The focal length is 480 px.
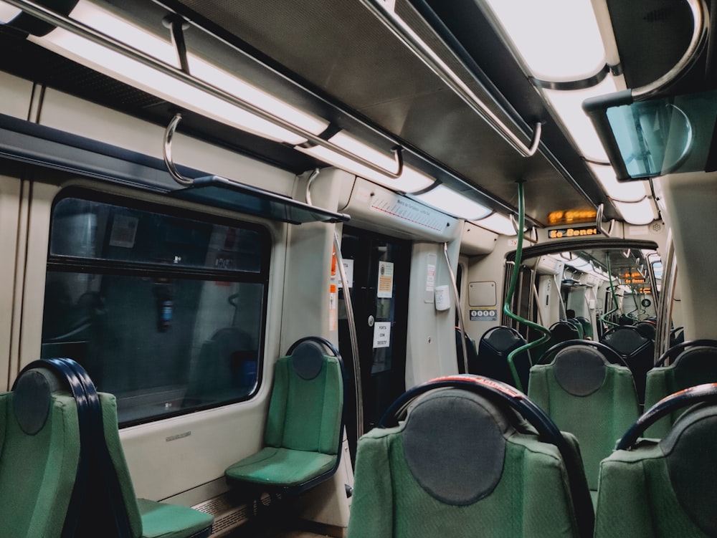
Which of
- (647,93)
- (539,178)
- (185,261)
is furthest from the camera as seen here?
(539,178)

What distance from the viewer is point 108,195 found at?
2639 mm

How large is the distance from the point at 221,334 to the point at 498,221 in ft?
11.7

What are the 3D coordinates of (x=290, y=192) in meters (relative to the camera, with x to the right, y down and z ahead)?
(-0.53, -0.59, 3.74)

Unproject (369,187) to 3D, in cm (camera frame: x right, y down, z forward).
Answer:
(9, -68, 400)

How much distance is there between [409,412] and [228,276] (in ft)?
7.85

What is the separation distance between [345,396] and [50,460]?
2.00 m

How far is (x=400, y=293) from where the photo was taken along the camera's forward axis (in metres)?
5.42

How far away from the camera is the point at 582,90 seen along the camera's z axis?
2.03m

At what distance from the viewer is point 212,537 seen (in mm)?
3139

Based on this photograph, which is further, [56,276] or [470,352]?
[470,352]

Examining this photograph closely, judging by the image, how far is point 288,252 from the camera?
12.6ft

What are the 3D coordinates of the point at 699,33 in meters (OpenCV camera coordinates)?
(0.88, -0.61, 1.25)

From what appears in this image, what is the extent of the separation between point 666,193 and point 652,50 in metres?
1.07

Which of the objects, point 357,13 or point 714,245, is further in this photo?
point 714,245

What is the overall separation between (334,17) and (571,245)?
2.57m

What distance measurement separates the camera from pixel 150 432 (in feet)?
9.15

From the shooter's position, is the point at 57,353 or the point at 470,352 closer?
the point at 57,353

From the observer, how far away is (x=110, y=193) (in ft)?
8.64

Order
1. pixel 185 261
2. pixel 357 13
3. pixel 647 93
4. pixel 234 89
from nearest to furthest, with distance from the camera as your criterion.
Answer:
1. pixel 647 93
2. pixel 357 13
3. pixel 234 89
4. pixel 185 261

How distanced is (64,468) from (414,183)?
298cm

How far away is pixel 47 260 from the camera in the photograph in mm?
2373

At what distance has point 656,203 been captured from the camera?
4.31 meters
